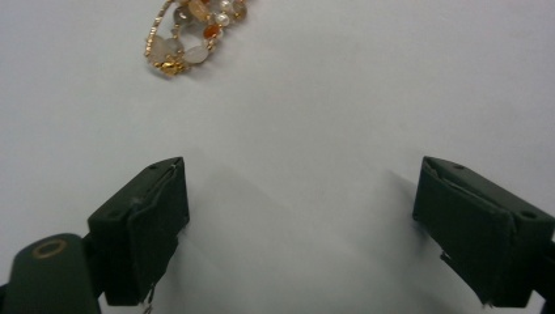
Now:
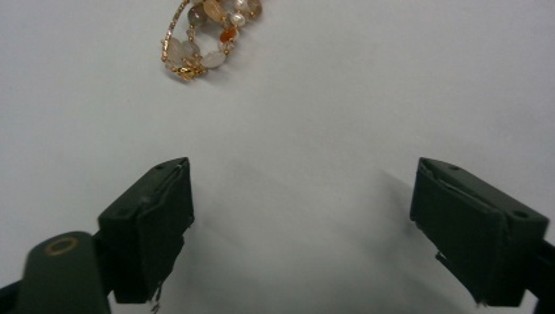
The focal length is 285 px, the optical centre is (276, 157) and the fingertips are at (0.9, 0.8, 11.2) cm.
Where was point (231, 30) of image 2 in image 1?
[214, 26]
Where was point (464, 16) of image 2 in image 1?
[442, 21]
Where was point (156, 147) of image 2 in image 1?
[140, 149]
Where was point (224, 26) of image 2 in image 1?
[208, 24]
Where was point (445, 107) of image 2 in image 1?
[429, 104]
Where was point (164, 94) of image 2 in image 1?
[145, 89]
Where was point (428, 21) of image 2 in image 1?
[408, 25]
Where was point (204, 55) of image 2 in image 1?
[187, 50]
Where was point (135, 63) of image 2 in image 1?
[119, 59]
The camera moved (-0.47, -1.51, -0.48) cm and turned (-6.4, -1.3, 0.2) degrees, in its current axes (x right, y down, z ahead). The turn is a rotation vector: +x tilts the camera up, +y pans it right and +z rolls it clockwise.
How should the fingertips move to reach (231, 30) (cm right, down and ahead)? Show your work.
In image 1: (214, 26)
Lens distortion: small
With the camera's turn undone = (214, 26) rotated by (6.4, 1.3, -0.2) degrees = (217, -14)
Shift in y = -14 − 30 = -44 px
Pixels from centre = -14 − 157 = -171 px
Depth = (focal length × move down − pixels from centre × move ahead) / shift = (285 × (-1.51) − (-171) × (-0.48)) / (-44) = (-430.35 − 82.08) / (-44) = -512.43 / (-44) = 11.6 cm
Right of the camera = (x − centre x) × depth / focal length = (231 − 276) × 11.6 / 285 = -1.8 cm
Down from the camera = (y − centre y) × depth / focal length = (30 − 157) × 11.6 / 285 = -5.2 cm
Offset = (right, down, depth) − fingertips = (-1.8, -5.2, 11.6) − (0.9, 0.8, 11.2) = (-2.7, -6.0, 0.4) cm
Between the fingers? no
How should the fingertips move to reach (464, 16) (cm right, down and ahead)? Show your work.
In image 1: (442, 21)
Lens distortion: small
With the camera's turn undone = (442, 21) rotated by (6.4, 1.3, -0.2) degrees = (461, -23)
Shift in y = -23 − 16 = -39 px
Pixels from centre = -23 − 157 = -180 px
Depth = (focal length × move down − pixels from centre × move ahead) / shift = (285 × (-1.51) − (-180) × (-0.48)) / (-39) = (-430.35 − 86.4) / (-39) = -516.75 / (-39) = 13.2 cm
Right of the camera = (x − centre x) × depth / focal length = (464 − 276) × 13.2 / 285 = 8.7 cm
Down from the camera = (y − centre y) × depth / focal length = (16 − 157) × 13.2 / 285 = -6.5 cm
Offset = (right, down, depth) − fingertips = (8.7, -6.5, 13.2) − (0.9, 0.8, 11.2) = (7.8, -7.3, 2.0) cm
Between the fingers? no
